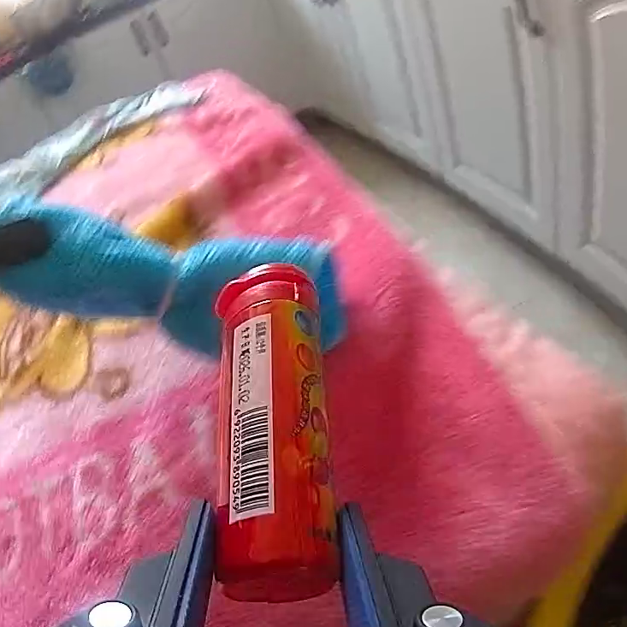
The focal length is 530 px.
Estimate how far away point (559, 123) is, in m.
0.66
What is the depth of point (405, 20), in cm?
87.5
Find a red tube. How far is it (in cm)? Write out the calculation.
Location: (280, 425)
Endpoints: (220, 433), (328, 433)
Span in the image = 328 - 220 = 108 px
Physical span ≈ 2.6 cm
Depth = focal length × physical span / span in the image = 530 × 2.6 / 108 = 12.8 cm
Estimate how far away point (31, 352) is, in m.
0.33
